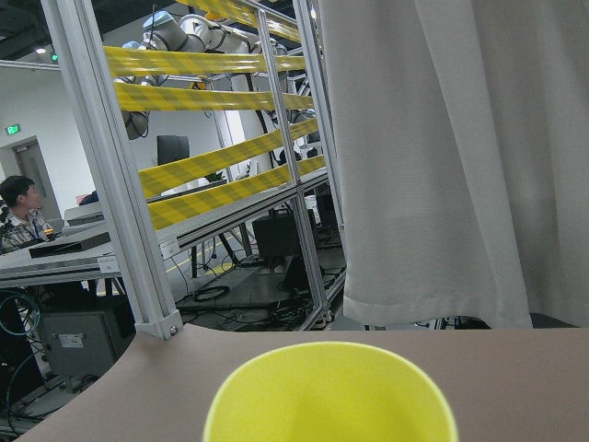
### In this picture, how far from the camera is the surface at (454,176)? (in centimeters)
88.0 centimeters

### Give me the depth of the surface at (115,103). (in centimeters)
40.0 centimeters

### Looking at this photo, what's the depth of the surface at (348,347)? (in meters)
0.174 meters

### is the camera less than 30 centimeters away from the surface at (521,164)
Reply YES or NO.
NO

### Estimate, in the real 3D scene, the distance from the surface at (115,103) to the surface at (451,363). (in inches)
14.3 inches

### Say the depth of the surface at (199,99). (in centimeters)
170.0 centimeters

